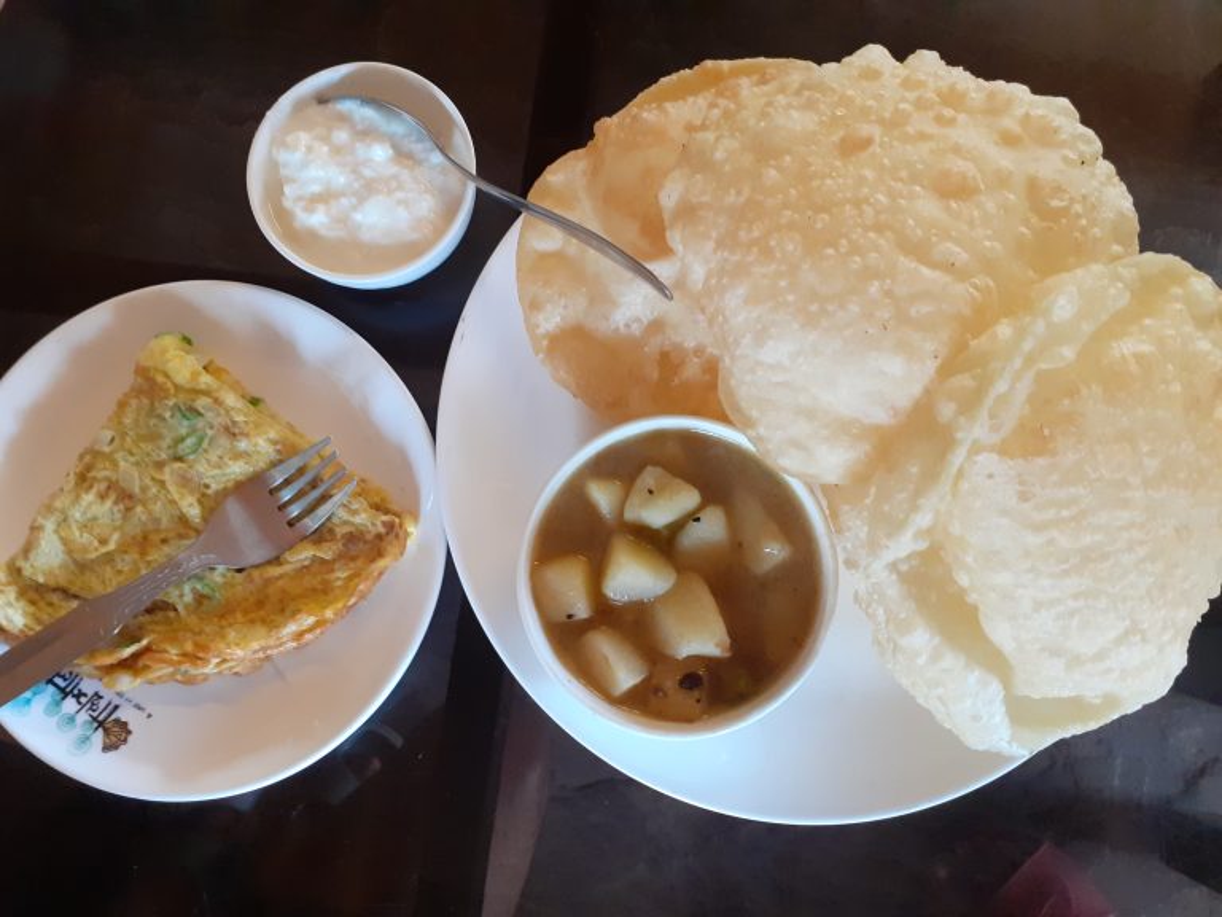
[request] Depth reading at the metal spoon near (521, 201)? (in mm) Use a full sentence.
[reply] Relative to the camera, the metal spoon near (521, 201) sits at a depth of 543 mm.
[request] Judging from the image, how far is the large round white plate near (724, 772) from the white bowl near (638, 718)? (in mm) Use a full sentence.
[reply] The distance separating the large round white plate near (724, 772) and the white bowl near (638, 718) is roughly 49 mm.
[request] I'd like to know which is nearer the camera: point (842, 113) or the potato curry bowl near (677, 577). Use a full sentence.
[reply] Of point (842, 113) and the potato curry bowl near (677, 577), the camera is closer to point (842, 113).
